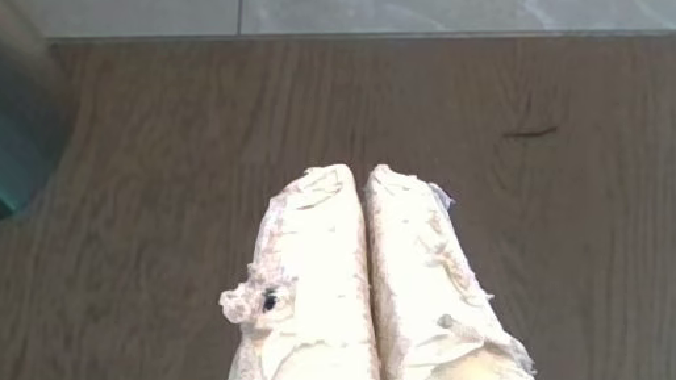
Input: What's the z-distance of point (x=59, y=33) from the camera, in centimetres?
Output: 85.3 cm
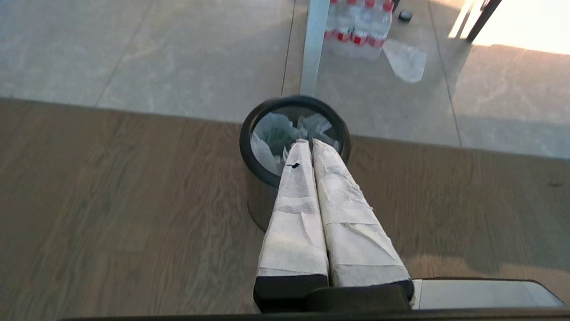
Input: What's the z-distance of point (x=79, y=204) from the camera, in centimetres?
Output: 80.7 cm
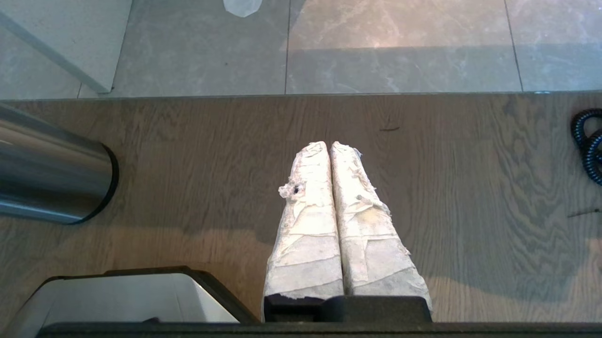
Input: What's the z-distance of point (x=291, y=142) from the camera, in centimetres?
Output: 79.7 cm
